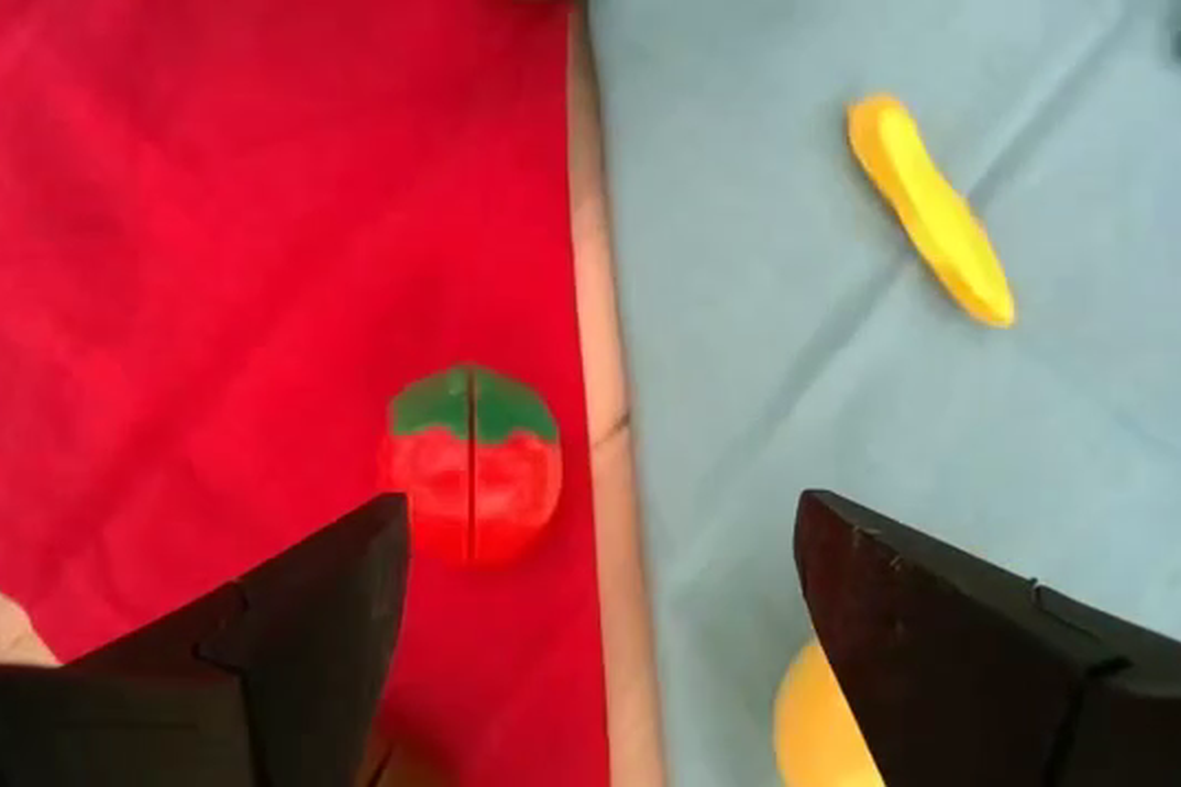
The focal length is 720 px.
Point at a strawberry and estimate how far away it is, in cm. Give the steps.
Pixel: (471, 462)
Edges: (475, 363), (475, 566)
Apparent span = 566 - 363 = 203 px
True span ≈ 4.6 cm
Distance = focal length * true span / apparent span = 720 * 4.6 / 203 = 16.3 cm
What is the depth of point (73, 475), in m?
0.190
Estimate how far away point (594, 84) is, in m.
0.195
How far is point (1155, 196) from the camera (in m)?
0.185
